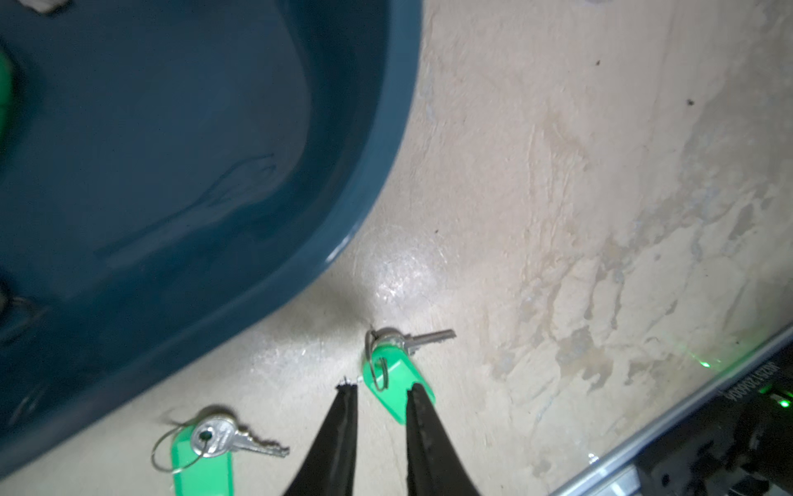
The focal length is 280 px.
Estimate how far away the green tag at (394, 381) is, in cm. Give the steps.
Actual size: about 2.1 cm
Opposite edges: (375, 396), (415, 367)
Apparent size = sqrt((415 - 375)^2 + (396 - 367)^2) = 49 px
Distance from the camera = focal length * actual size / apparent size = 280 * 2.1 / 49 = 12.0 cm
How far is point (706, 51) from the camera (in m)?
0.13
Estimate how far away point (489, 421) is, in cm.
14.7
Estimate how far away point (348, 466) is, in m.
0.08
